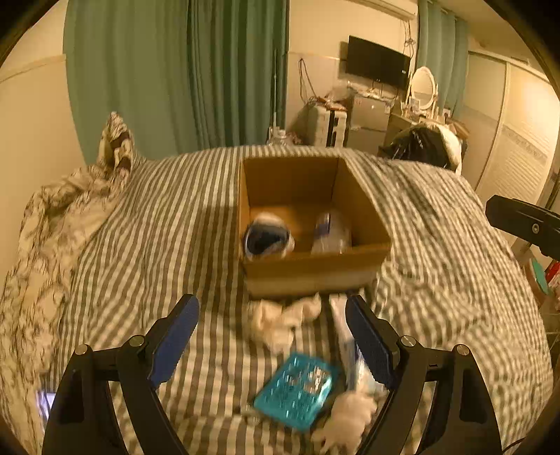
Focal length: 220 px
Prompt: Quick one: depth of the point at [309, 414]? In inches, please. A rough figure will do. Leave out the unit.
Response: 7

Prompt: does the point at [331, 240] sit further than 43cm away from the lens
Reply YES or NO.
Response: NO

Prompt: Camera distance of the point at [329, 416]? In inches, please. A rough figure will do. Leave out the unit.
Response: 7

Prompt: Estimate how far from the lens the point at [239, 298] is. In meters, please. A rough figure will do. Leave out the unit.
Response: 0.31

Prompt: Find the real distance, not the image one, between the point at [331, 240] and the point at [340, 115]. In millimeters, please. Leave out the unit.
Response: 1714

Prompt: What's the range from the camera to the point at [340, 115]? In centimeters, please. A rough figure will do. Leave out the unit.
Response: 156

